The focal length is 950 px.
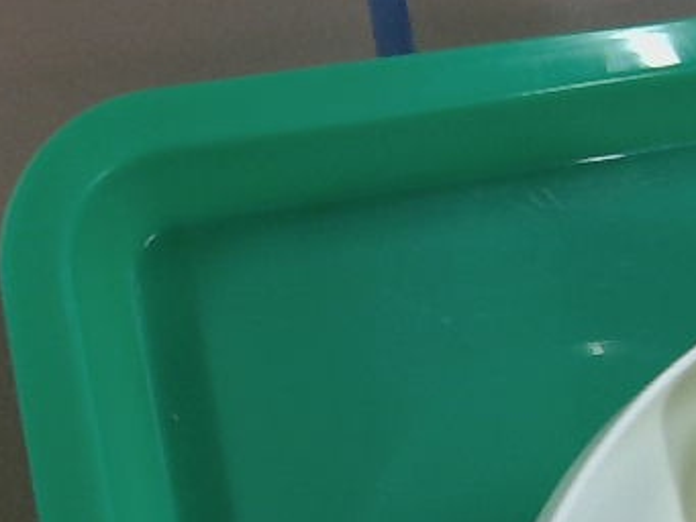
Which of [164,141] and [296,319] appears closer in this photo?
[164,141]

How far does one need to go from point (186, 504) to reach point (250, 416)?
25 millimetres

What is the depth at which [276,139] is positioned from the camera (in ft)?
0.681

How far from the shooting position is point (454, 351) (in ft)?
0.761

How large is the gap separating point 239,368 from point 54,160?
6.3cm

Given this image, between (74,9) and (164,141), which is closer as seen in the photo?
(164,141)

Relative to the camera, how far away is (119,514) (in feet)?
0.633

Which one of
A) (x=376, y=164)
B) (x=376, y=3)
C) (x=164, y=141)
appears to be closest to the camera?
(x=164, y=141)

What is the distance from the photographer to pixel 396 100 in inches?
8.24

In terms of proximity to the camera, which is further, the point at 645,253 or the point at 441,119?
the point at 645,253

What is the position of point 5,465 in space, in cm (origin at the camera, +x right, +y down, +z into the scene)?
(-7.8, 4.7, 22.0)

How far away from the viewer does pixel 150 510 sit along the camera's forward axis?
8.23 inches

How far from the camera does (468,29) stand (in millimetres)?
253

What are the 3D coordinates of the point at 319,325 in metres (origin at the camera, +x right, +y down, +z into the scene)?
(-0.007, 0.016, 0.229)

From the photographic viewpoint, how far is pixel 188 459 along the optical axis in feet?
0.725

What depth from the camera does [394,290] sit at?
23.3 centimetres

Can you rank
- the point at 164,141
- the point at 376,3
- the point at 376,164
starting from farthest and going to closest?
the point at 376,3, the point at 376,164, the point at 164,141

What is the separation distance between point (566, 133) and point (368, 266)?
58 mm

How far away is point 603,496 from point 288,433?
3.25 inches

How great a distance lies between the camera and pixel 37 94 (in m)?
0.236

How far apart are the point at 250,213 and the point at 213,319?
27mm

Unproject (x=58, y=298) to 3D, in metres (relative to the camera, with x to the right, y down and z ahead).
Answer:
(-0.058, 0.008, 0.195)
